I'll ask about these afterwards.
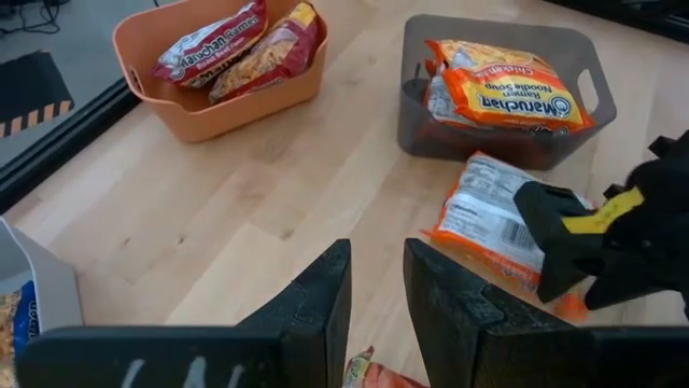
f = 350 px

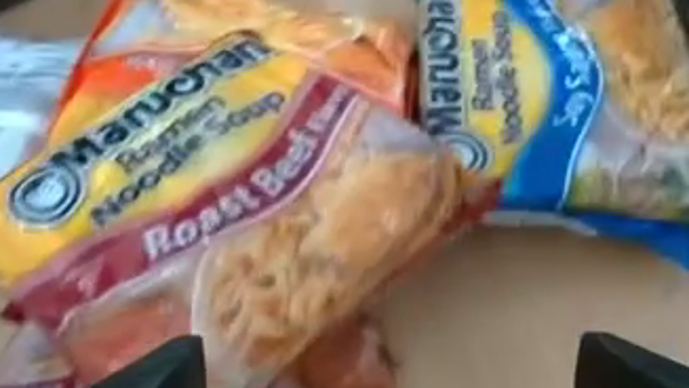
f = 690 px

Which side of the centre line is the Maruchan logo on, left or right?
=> Left
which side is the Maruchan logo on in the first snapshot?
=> Right
